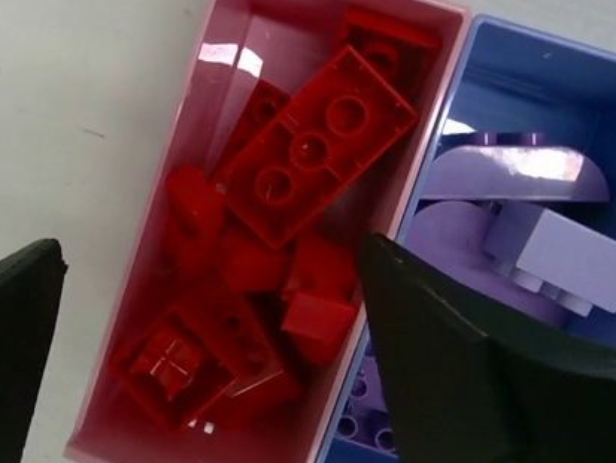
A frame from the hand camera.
Which is closer to the gripper's fingertips, the pink open-topped plastic bin @ (279, 5) or the tiny red plastic brick @ (345, 117)?
Answer:
The tiny red plastic brick
For the lilac brick @ (554, 257), the stationary target, which direction must the pink open-topped plastic bin @ (279, 5) be moved horizontally in the image?
Answer:
Right
Judging by the image, which way, down or up, should the pink open-topped plastic bin @ (279, 5) go to reach the lilac brick @ (554, 257)?
Answer:
Down
